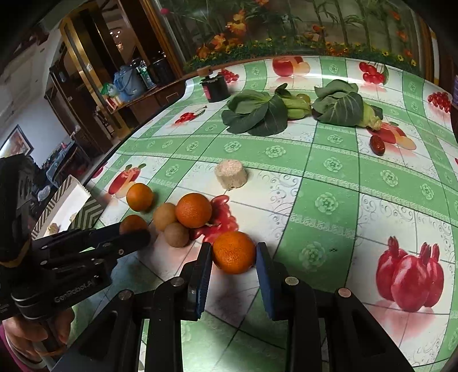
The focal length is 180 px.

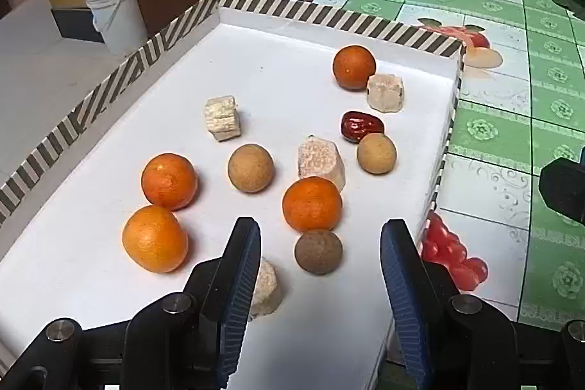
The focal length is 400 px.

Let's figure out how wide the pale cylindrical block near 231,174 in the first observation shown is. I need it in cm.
My estimate is 2.9 centimetres.
